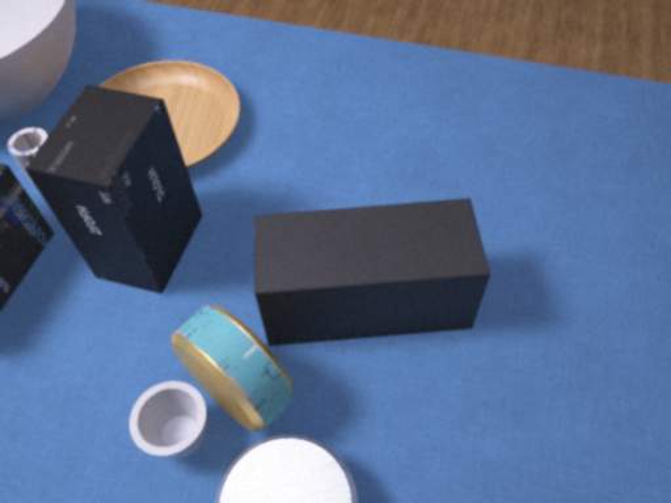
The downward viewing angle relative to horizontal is 55 deg.
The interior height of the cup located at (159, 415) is 3.1cm.
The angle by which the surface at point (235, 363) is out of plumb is 67 deg.
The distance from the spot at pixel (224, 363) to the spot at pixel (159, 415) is 8.8cm.
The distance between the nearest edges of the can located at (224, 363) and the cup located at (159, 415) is 0.7cm.
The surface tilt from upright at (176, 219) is 0 deg.
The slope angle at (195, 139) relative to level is 0 deg.
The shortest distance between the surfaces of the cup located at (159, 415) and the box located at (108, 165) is 9.2cm.
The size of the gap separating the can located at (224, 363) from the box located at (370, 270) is 2.0cm.
